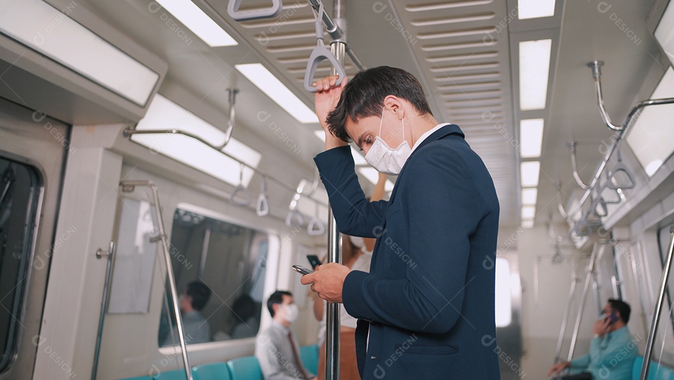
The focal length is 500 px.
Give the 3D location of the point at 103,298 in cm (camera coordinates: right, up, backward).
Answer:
(-131, -61, -284)

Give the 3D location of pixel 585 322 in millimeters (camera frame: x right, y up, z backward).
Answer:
(4001, -2134, -8094)

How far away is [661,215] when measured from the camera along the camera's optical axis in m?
4.30

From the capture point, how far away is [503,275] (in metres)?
8.98

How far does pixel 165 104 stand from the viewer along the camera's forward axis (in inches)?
130

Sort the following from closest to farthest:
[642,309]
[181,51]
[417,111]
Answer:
1. [417,111]
2. [181,51]
3. [642,309]

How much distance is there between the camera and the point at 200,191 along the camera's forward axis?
14.0 feet

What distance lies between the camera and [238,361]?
424cm

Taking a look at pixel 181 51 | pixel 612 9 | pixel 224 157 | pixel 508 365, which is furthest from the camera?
pixel 508 365

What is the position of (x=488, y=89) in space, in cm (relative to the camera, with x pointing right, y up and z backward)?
(89, 59, -296)

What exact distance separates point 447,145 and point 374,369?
477mm

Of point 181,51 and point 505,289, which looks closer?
point 181,51

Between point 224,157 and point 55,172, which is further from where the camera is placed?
point 224,157

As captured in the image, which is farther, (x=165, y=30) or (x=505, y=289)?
(x=505, y=289)

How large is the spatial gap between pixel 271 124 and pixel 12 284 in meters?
2.03

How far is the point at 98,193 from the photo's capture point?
9.27 feet

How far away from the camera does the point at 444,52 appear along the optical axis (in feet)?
8.43

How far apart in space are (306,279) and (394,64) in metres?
1.82

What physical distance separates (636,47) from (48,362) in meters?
3.45

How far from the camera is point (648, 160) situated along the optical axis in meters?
3.73

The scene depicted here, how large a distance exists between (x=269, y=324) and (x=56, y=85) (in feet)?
12.8

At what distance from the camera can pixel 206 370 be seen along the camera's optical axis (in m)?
3.70

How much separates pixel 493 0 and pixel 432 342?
1.65m
